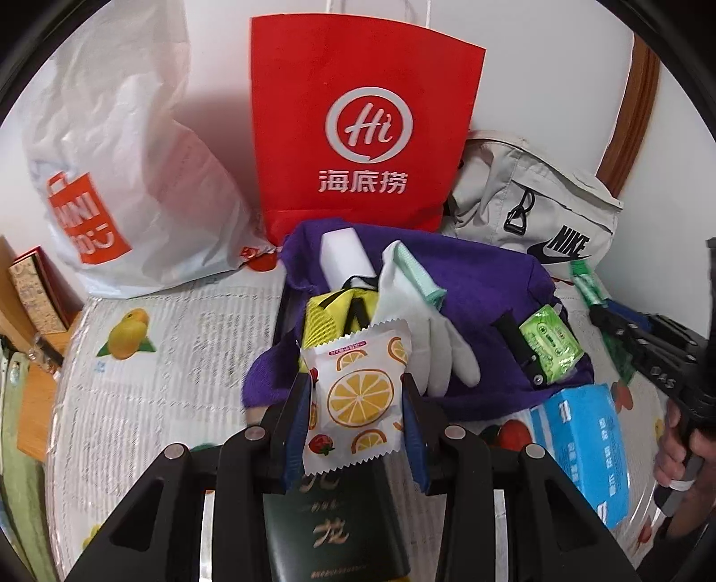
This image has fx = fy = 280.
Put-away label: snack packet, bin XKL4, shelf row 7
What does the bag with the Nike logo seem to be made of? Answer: It seems to be made of fabric.
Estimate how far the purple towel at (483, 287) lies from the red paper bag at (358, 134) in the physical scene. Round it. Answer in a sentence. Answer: The red paper bag at (358, 134) and the purple towel at (483, 287) sit about 0.23 meters from each other.
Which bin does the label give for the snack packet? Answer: Bin XKL4
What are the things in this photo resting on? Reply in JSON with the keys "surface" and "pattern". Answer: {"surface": "table covered with a cloth", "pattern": "printed text and fruit"}
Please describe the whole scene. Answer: A gripper holds a small snack packet over a covered table, while a second gripper reaches in from the right with a hand on its handle. Behind the packet is a container lined with purple cloth, holding gloves and a few small items. Shopping bags and a pale Nike bag stand at the back against a white wall.
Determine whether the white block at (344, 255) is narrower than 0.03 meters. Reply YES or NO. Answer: NO
